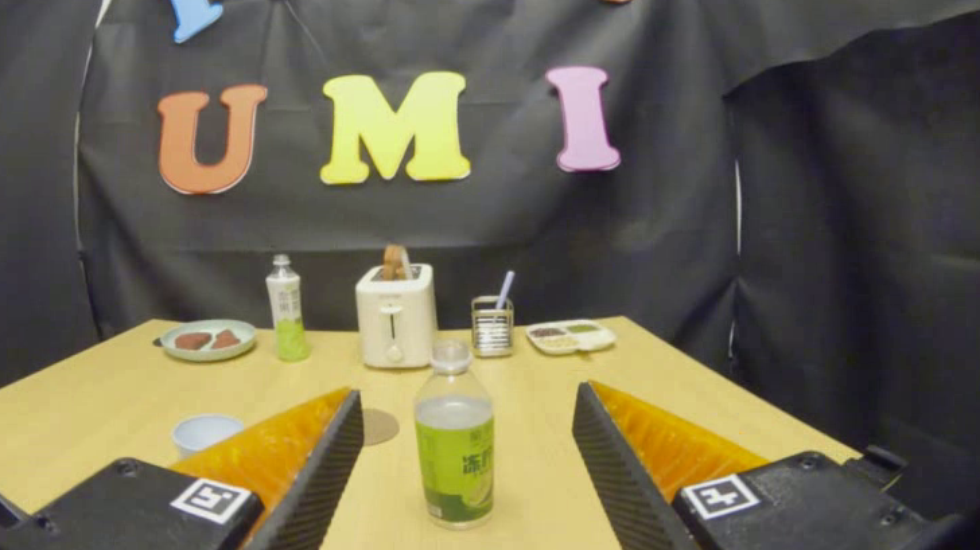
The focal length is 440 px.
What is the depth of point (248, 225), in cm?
90.7
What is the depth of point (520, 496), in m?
0.32
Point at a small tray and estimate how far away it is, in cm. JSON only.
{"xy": [571, 335], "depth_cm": 74.9}
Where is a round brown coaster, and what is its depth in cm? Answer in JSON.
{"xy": [380, 424], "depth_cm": 47.8}
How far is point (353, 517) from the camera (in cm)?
28.6
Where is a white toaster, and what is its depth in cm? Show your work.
Pixel: (396, 312)
Endpoints: (358, 319), (435, 314)
Size in pixels = sqrt((435 - 358)^2 + (319 - 314)^2) = 77 px
Real size: about 12.5 cm
Depth = focal length * real size / size in pixels = 440 * 12.5 / 77 = 71.4 cm
